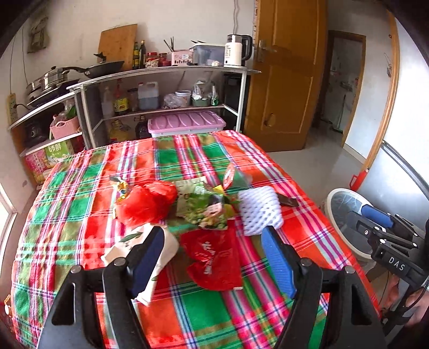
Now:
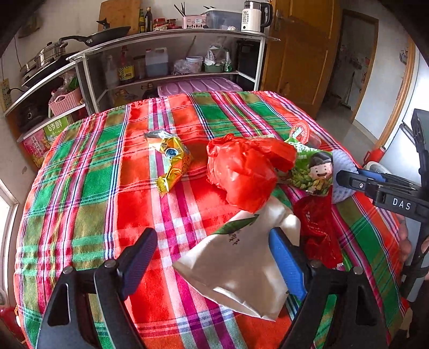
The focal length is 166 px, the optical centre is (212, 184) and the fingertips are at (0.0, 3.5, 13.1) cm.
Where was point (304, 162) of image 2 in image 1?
[203, 202]
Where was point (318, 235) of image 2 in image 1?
[201, 261]
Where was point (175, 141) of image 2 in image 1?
[124, 185]
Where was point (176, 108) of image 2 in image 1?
[140, 152]
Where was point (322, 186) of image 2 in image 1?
[214, 222]
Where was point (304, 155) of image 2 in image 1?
[202, 197]
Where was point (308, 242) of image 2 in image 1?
[192, 264]
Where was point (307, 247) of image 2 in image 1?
[192, 268]
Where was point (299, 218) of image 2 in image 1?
[187, 246]
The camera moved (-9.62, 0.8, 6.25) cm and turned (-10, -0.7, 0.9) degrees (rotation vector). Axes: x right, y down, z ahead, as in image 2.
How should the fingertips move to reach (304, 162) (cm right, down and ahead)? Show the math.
In image 1: (203, 202)
Lens distortion: too large to triangulate
Estimated depth: about 14.1 cm
Right of the camera: about 8.9 cm
Down from the camera: about -2.1 cm
From the fingertips = (right, down, depth) - fingertips = (8.9, -2.1, 14.1) - (0.0, 3.5, 13.1) = (8.9, -5.6, 1.0) cm
Would closing now pinch that exact spot? no
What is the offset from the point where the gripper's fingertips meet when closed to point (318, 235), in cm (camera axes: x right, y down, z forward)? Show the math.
In image 1: (201, 261)
Lens distortion: too large to triangulate
Estimated depth: about 11.7 cm
Right of the camera: about 9.2 cm
Down from the camera: about 4.4 cm
From the fingertips = (right, down, depth) - fingertips = (9.2, 4.4, 11.7) - (0.0, 3.5, 13.1) = (9.2, 0.9, -1.4) cm
Would closing now pinch that exact spot? no
